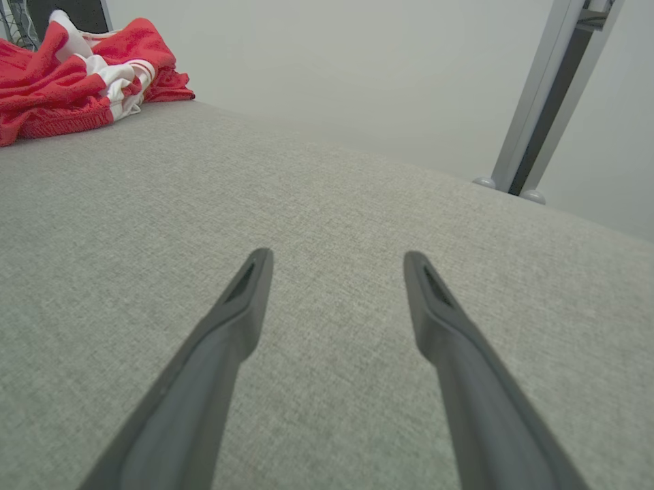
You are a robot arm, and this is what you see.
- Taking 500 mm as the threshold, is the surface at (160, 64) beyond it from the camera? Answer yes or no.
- no
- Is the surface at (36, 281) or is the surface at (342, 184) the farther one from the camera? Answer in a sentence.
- Seen from the camera, of the surface at (36, 281) and the surface at (342, 184) the further one is the surface at (342, 184).
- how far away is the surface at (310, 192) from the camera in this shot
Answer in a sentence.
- Along the camera's viewing axis, the surface at (310, 192) is 237 mm out.
